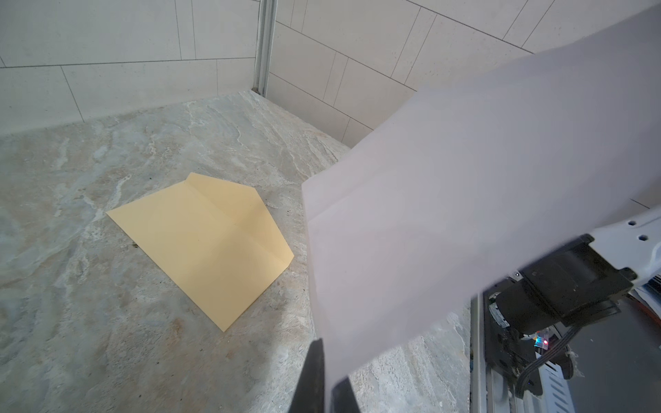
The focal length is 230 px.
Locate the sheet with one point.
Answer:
[465, 179]

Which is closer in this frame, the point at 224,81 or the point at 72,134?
the point at 72,134

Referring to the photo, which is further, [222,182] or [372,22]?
[372,22]

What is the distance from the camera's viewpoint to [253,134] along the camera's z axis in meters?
0.539

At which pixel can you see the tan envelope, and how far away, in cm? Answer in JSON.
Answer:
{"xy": [211, 243], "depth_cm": 32.0}

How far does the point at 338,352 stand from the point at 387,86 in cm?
63.3

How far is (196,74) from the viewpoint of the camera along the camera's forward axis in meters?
0.566

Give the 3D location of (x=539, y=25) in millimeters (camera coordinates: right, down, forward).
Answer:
(406, -334, 425)

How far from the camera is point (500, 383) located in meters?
0.305

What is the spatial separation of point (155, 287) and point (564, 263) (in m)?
0.490

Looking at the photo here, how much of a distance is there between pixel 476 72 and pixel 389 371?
57.5cm

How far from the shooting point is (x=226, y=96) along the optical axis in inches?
24.73

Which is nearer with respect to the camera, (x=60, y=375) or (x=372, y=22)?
(x=60, y=375)

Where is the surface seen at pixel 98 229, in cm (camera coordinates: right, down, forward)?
(-27.6, 1.1, 28.8)

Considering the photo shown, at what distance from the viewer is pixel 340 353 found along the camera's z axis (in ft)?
0.341

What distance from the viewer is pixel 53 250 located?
257 millimetres

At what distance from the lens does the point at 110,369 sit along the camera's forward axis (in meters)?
0.206

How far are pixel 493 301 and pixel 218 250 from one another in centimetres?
43.8

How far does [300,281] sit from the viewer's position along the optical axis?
12.61 inches
